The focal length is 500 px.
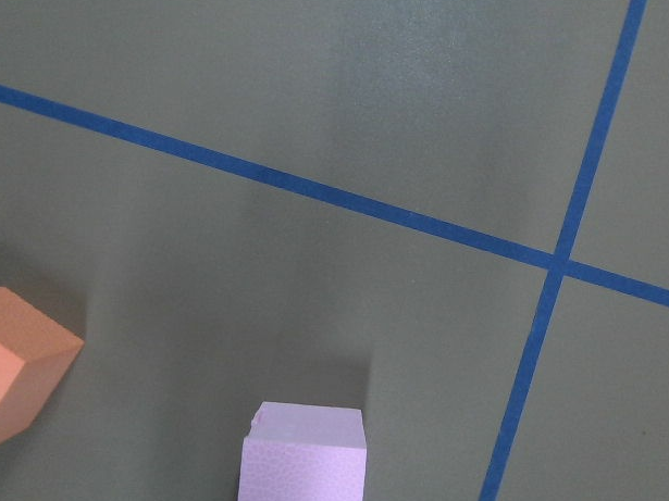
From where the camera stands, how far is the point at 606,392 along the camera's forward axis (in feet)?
1.013

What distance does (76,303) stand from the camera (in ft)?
1.008

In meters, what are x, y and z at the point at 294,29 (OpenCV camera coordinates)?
(-0.025, -0.136, 0.308)

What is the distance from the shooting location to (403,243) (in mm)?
308

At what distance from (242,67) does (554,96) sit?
7.60 inches

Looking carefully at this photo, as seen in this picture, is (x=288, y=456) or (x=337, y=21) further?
(x=337, y=21)

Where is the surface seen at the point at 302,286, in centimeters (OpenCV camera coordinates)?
(-1.9, 2.2, 30.8)

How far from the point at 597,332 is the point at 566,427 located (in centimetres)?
6.2

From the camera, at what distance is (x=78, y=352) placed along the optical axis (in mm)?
307

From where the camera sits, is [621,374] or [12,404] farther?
[621,374]

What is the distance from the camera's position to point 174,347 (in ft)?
1.009

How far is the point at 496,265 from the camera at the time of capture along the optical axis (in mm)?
308

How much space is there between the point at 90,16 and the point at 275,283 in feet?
0.654

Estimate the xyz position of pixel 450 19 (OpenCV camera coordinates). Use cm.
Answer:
(7.2, -14.3, 30.9)

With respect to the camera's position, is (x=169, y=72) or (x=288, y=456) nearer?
(x=288, y=456)

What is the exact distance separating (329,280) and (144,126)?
5.81 inches

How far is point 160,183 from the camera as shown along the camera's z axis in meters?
0.308

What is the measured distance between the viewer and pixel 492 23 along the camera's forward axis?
0.309 m

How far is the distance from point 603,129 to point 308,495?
0.272 meters

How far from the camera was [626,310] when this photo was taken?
0.309m

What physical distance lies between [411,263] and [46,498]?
0.875 feet
